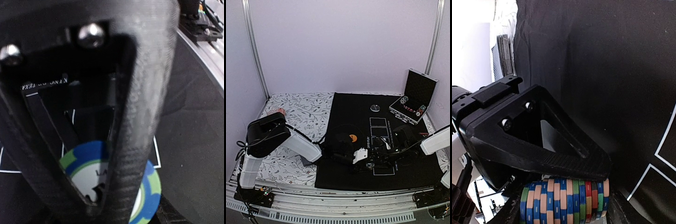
Is the target, the blue-green chip @ (147, 192), left or right of where the fingers are? Reply in plain English.
In the photo, the blue-green chip @ (147, 192) is found to the right of the gripper.

i need the depth for the blue-green chip @ (147, 192)
Reply in plain English.
Seen from the camera, the blue-green chip @ (147, 192) lies at a depth of 4.9 cm.

